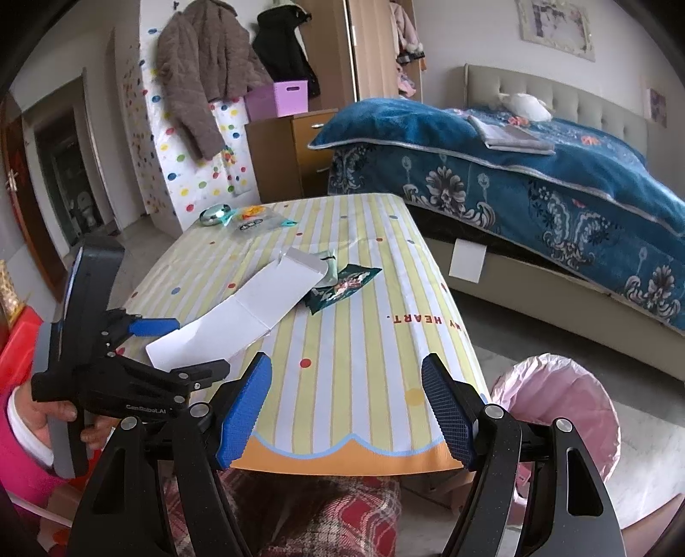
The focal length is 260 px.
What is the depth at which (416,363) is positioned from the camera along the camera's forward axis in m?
0.203

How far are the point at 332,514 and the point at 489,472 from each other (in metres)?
0.273

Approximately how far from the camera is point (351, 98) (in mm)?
1294

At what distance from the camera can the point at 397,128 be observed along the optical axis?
475mm

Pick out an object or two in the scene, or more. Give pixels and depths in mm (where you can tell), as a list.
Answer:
- pink bag (561,411)
- blue cover (514,172): 400 mm
- dotted cabinet (193,172): 1236 mm
- box (253,309): 267 mm
- green wrapper (345,287): 252 mm

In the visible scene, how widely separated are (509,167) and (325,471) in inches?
21.35

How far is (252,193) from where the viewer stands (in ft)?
5.371

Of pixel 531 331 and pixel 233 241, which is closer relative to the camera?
pixel 233 241

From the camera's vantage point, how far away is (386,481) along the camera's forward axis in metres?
0.303

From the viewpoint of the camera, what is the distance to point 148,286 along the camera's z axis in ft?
1.081

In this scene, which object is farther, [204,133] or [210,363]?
[204,133]

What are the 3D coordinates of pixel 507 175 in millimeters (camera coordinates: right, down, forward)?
(318, -227, 412)

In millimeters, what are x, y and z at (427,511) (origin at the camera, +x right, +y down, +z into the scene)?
(167, 453, 383)

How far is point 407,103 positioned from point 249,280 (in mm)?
565

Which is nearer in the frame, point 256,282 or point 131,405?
point 131,405

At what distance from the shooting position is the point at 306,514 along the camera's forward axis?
0.744 ft

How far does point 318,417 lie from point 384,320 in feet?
0.356

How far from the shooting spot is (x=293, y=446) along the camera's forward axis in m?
0.157
